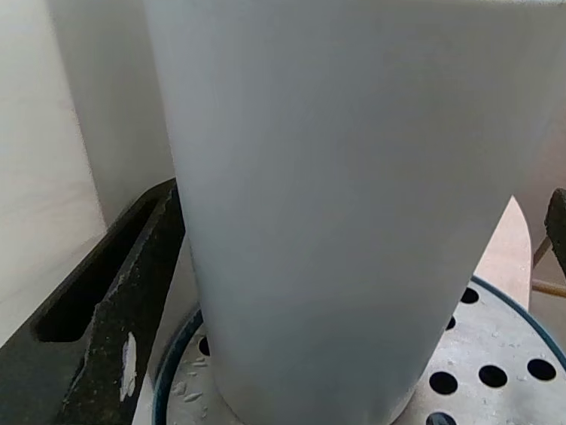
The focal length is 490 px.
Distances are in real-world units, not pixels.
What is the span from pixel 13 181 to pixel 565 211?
126mm

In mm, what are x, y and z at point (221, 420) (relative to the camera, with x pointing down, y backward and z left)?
(58, -139, 17)

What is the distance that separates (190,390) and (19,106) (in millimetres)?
92

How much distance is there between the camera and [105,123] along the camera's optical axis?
0.355ft

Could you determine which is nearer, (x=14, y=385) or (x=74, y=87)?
(x=14, y=385)

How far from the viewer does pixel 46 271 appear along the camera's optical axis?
0.122 m

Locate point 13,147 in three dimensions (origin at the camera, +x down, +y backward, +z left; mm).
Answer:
(-13, -101, 53)

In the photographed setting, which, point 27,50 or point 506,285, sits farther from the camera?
point 506,285

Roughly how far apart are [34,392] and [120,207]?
2.17 inches

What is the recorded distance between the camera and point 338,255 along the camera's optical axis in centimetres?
8.2

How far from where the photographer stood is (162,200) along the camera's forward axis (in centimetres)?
11.8

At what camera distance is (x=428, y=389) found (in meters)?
0.149

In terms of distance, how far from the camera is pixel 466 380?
150mm

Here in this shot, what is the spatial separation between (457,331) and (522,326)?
2.4 cm

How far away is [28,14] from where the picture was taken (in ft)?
0.295

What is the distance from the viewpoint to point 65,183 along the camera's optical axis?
110 millimetres

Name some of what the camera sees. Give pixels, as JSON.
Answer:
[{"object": "cup", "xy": [351, 165]}]

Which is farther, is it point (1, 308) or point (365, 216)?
point (1, 308)
